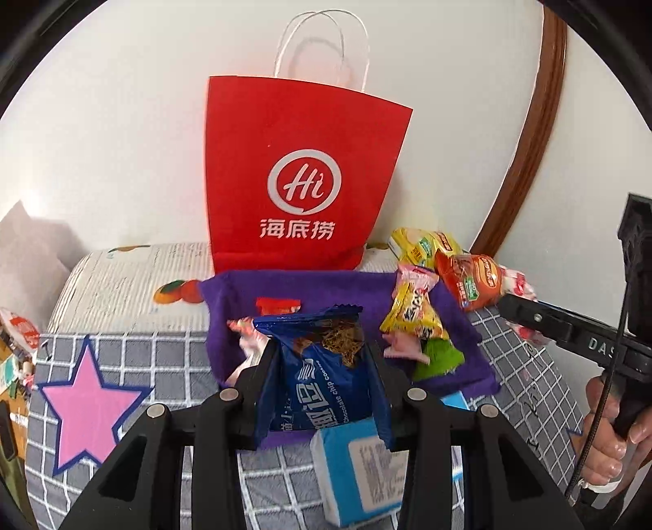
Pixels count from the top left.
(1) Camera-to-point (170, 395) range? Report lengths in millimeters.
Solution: 208 millimetres.
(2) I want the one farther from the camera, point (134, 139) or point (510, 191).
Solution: Point (510, 191).
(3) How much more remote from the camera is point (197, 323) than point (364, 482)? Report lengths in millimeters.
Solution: 138 millimetres.
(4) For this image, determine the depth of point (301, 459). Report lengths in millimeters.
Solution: 195 millimetres.
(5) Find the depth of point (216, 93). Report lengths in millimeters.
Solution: 170 millimetres.
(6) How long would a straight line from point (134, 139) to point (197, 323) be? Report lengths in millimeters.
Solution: 288 millimetres.
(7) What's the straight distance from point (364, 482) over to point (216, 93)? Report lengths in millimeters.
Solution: 355 millimetres.
